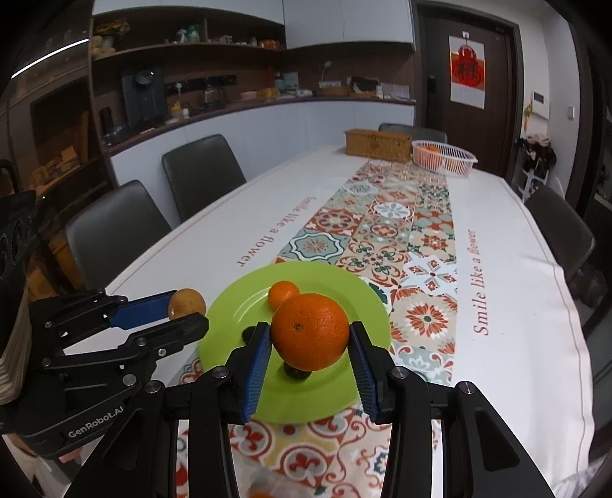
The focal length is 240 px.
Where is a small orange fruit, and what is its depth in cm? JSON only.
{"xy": [309, 329], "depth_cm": 10.2}
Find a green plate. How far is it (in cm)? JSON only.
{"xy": [287, 400], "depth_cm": 19.3}
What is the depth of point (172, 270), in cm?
37.7
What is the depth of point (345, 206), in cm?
50.7
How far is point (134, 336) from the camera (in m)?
0.095
